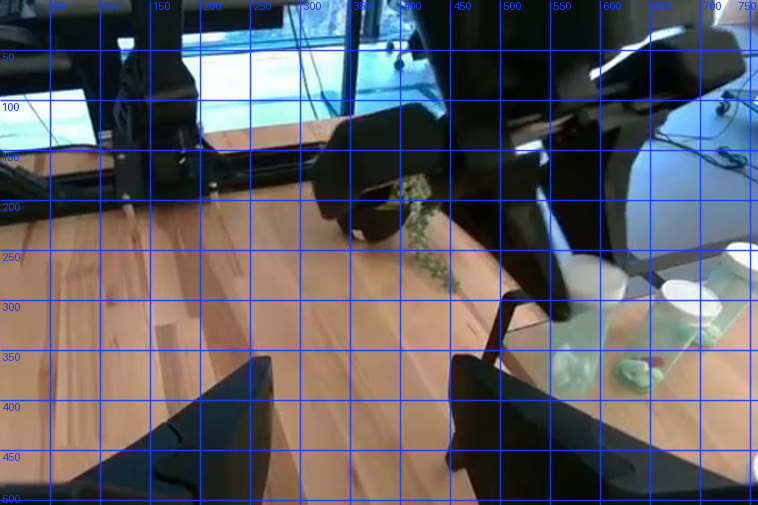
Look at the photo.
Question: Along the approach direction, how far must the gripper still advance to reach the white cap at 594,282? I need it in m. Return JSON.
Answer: {"estimate_m": 0.108}

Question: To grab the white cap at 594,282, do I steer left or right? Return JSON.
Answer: {"estimate": "right"}

